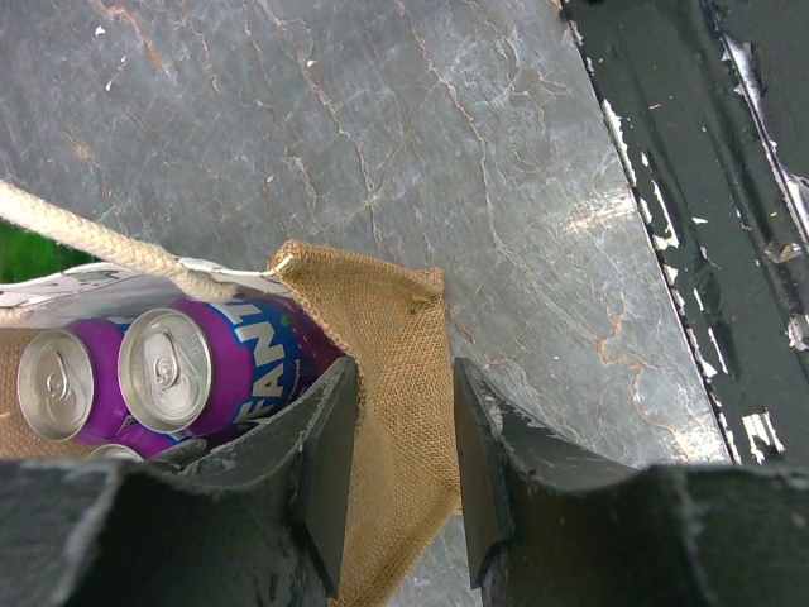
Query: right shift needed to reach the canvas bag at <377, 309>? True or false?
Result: false
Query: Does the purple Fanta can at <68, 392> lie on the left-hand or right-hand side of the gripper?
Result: left
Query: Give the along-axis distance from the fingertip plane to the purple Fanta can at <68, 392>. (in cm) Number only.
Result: 3.7
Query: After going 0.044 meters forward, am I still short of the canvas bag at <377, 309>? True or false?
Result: true
